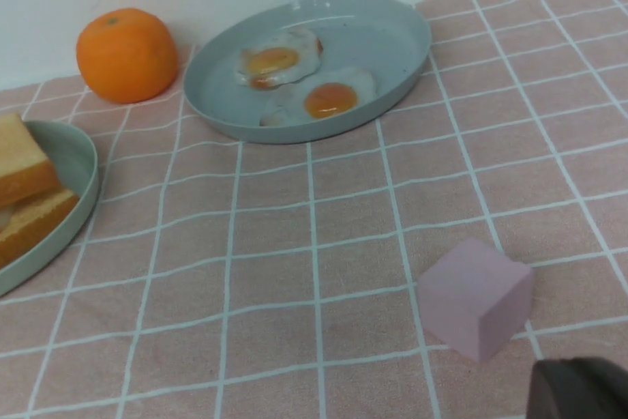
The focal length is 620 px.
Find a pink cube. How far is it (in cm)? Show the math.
Location: (474, 287)
Opposite edges: (425, 273), (523, 325)
Span in pixels = sqrt((523 - 425)^2 + (325 - 273)^2) = 111 px
Actual span ≈ 5.0 cm
Depth = focal length * actual span / span in pixels = 620 * 5.0 / 111 = 27.9 cm
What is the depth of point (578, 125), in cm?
36.8
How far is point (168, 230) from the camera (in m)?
0.38
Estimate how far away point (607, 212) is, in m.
0.32
